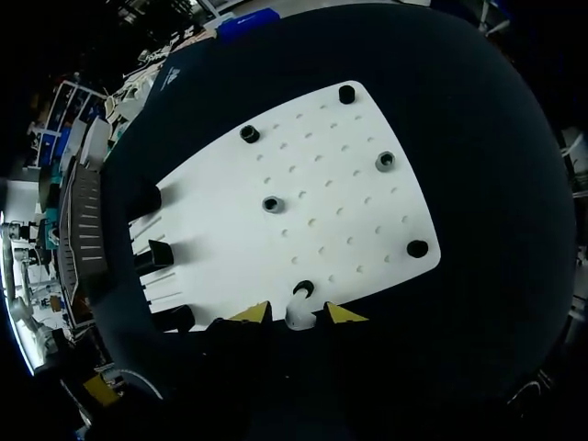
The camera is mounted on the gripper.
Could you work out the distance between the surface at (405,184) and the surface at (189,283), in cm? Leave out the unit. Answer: 20
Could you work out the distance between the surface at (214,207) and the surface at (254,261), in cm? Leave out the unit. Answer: 6
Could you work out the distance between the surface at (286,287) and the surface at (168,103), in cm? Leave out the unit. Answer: 28
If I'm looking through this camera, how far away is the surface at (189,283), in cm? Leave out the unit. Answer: 16
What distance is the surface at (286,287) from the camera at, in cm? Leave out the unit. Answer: 13
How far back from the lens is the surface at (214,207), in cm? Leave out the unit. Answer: 15
